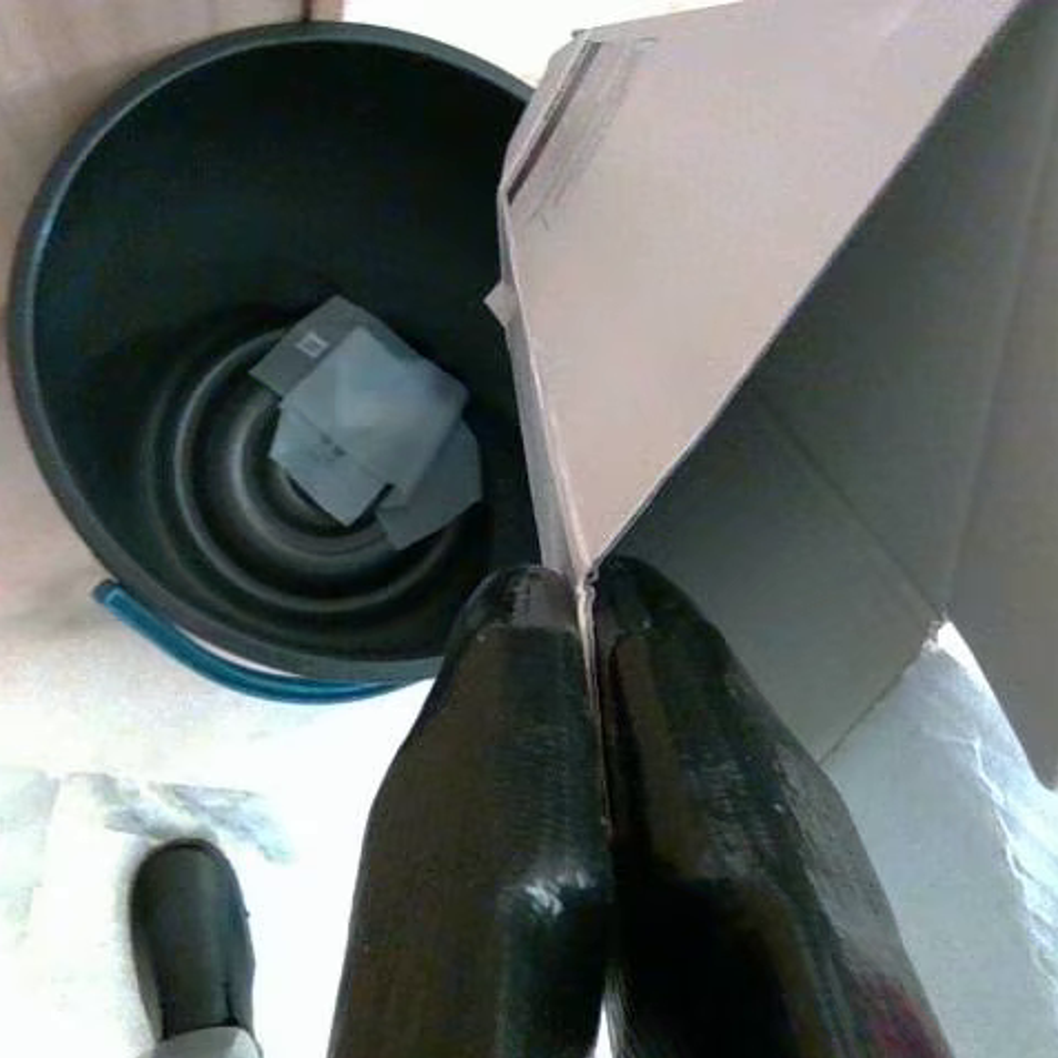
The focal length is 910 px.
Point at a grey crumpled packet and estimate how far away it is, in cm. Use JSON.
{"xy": [367, 426], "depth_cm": 63.8}
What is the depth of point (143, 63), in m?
0.375
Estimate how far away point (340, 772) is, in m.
0.625
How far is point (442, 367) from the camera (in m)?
0.622
